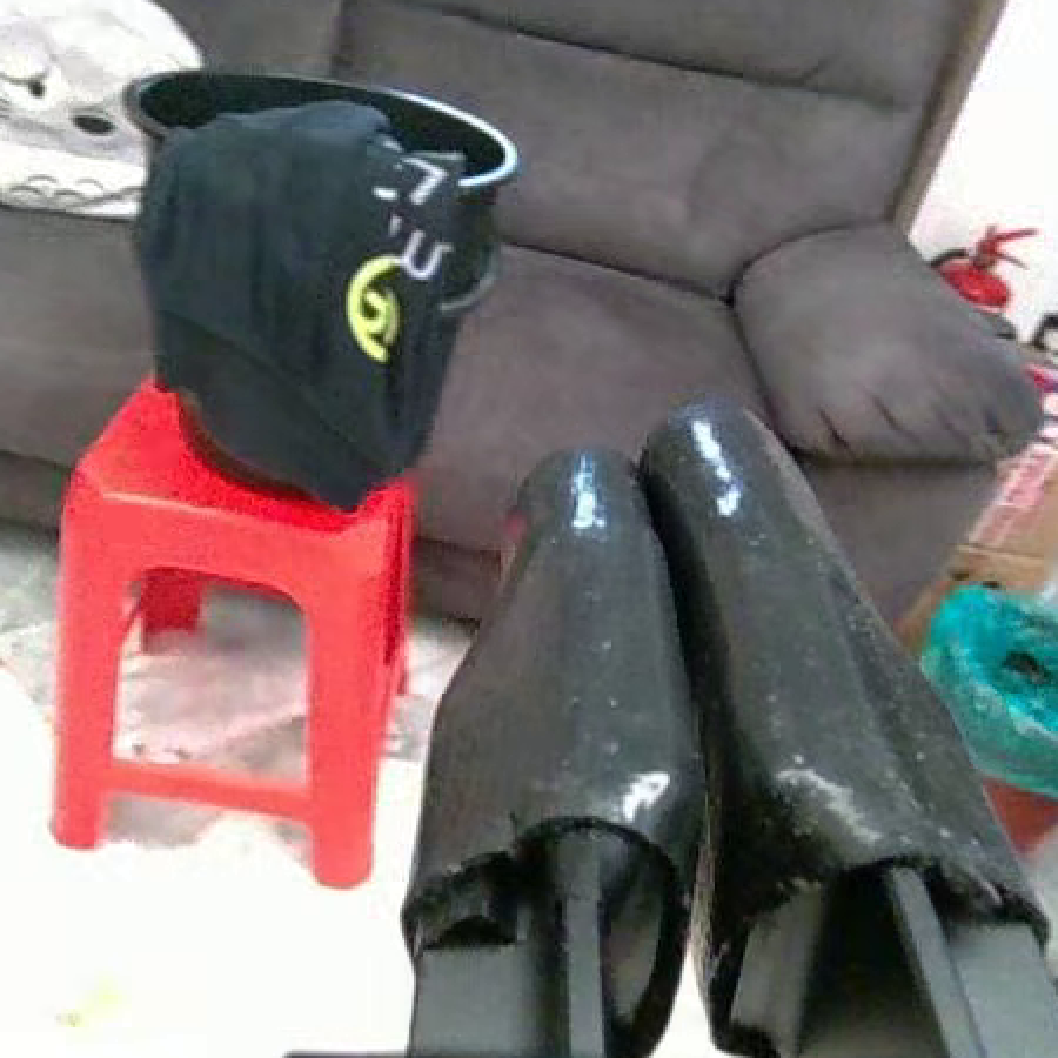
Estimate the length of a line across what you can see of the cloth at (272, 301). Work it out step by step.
Real size: about 19.7 cm
Edge pixels: (150, 296), (437, 309)
Size in the image = sqrt((437 - 150)^2 + (309 - 296)^2) = 287 px
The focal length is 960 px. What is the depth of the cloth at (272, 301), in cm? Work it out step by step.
Distance = focal length * real size / size in the image = 960 * 19.7 / 287 = 65.9 cm
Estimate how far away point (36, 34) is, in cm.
107.4
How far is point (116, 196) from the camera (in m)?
1.145
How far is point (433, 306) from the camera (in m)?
0.645
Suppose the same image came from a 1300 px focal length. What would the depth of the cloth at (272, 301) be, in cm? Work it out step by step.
Distance = focal length * real size / size in the image = 1300 * 19.7 / 287 = 89.2 cm
